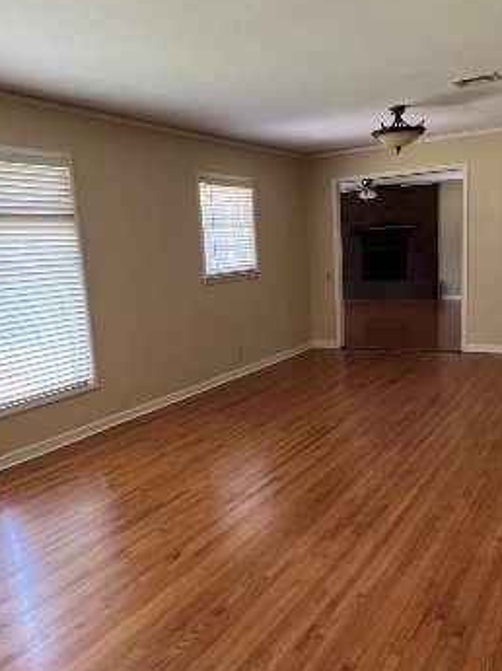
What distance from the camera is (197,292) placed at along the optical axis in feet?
20.3

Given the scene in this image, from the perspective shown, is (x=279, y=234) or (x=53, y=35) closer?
(x=53, y=35)

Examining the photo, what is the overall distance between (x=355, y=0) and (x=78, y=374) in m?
3.32

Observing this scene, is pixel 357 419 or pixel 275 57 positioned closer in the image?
pixel 275 57

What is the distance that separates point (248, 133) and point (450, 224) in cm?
698

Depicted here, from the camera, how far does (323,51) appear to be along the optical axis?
3656 millimetres

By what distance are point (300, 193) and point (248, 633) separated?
6548 mm

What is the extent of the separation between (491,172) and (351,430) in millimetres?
3772

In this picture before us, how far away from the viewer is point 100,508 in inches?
138

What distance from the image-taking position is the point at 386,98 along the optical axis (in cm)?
488

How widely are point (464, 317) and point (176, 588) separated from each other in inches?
214

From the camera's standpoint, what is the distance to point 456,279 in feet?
39.7

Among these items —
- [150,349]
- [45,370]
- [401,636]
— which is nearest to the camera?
[401,636]

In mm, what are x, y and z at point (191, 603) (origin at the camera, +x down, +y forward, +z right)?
(1151, 2449, -250)

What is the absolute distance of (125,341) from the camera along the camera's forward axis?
17.4 feet

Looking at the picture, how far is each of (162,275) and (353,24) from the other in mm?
3046

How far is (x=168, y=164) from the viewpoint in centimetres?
579

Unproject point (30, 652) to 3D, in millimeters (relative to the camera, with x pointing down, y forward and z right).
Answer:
(1228, 2212, -847)

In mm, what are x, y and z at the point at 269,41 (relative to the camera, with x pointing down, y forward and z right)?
(-1615, 3439, 108)

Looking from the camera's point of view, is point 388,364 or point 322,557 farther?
point 388,364

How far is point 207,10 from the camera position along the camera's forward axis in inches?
116

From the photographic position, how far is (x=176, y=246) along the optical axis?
5883mm

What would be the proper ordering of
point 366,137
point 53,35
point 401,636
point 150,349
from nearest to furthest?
point 401,636, point 53,35, point 150,349, point 366,137
